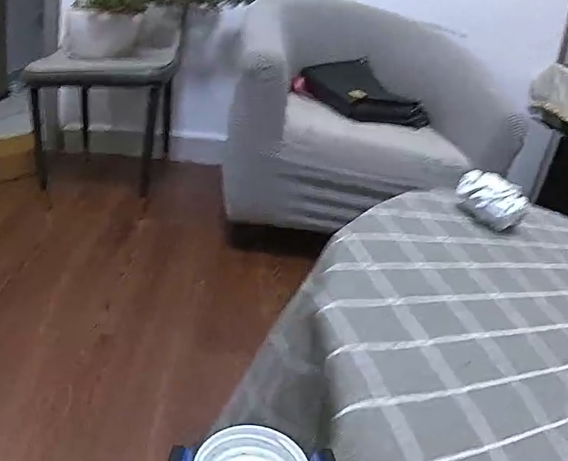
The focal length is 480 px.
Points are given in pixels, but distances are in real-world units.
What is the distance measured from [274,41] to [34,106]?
2.305 ft

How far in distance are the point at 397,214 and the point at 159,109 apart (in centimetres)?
144.0

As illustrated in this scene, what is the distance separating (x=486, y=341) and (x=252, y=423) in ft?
0.499

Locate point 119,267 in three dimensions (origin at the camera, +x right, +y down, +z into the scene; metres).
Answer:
(-0.400, 0.080, 1.127)

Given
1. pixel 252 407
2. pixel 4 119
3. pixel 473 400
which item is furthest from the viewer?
pixel 4 119

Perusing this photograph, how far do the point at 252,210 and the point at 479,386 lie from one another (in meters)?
0.995

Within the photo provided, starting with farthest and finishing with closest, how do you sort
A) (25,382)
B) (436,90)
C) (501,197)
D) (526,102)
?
(526,102) → (436,90) → (25,382) → (501,197)

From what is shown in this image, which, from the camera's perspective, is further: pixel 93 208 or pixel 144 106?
pixel 144 106

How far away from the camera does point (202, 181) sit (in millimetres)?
1630

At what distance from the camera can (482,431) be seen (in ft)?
0.594

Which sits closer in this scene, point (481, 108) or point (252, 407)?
point (252, 407)

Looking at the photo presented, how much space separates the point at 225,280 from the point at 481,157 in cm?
70.6

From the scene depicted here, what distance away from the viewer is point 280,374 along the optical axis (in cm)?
27.1

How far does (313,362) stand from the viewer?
0.239m

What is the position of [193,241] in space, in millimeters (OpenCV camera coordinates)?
(-242, 26, 1277)

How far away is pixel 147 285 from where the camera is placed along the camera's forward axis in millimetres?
1078

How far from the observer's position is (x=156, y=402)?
787 mm

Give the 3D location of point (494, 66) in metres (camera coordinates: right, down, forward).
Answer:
(0.766, -0.637, 1.589)

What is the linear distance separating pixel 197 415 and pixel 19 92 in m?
2.573

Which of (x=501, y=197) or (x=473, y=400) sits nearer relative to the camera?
(x=473, y=400)

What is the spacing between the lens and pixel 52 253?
1133 mm

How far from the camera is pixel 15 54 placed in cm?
247.6

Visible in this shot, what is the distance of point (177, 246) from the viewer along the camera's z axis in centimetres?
124.7
